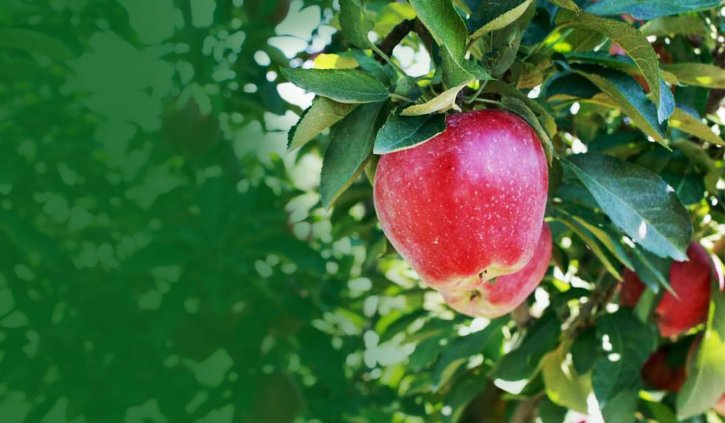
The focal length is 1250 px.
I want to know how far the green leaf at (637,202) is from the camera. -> 58.1 cm
